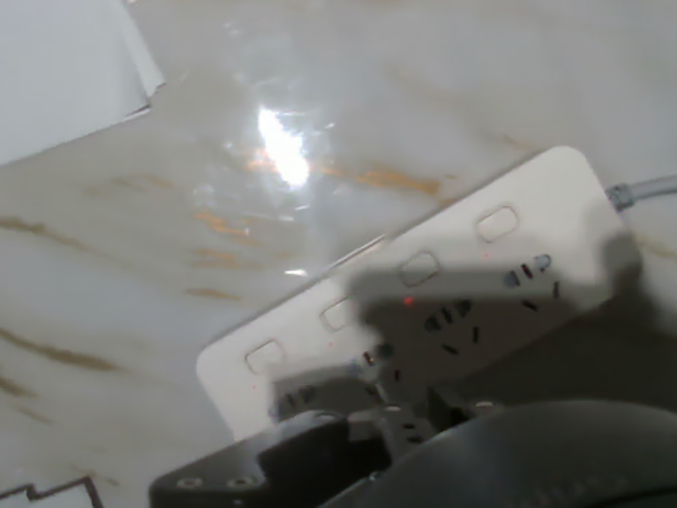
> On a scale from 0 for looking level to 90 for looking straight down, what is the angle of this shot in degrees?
85
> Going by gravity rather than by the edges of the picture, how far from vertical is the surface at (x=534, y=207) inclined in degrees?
89
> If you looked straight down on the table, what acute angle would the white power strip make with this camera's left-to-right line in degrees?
28
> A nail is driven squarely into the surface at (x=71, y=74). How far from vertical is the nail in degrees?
1
